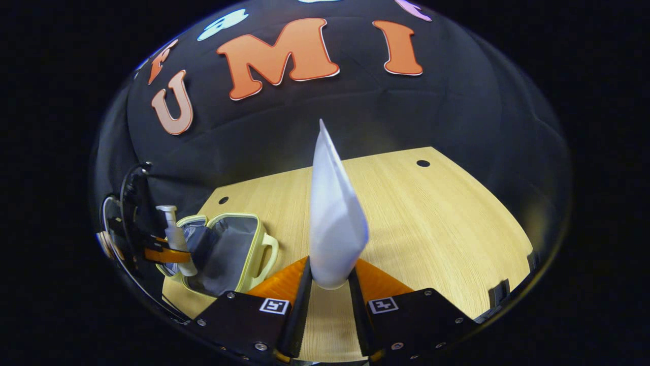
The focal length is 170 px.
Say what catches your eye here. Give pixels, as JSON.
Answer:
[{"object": "white tube", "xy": [334, 223]}]

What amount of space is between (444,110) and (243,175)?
0.965m

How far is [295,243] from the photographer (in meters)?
0.388

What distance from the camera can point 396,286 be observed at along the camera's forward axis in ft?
0.270

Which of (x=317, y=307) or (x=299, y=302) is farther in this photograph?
(x=317, y=307)

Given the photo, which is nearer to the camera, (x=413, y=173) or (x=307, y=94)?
(x=307, y=94)

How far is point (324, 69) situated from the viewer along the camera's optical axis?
14.97 inches

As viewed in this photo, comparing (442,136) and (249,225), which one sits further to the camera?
(442,136)

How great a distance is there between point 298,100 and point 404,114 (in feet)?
1.312

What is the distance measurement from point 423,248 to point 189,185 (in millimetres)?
932

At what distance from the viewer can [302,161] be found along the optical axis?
2.148ft

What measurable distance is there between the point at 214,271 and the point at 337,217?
453 mm

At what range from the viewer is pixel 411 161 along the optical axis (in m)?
0.583

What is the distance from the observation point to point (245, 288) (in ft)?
0.782

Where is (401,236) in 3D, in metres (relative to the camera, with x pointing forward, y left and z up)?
(0.338, -0.180, -0.131)

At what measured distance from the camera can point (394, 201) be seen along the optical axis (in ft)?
1.427

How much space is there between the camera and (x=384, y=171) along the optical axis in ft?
1.844

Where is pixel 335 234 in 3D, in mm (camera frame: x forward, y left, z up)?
(80, -5, -27)
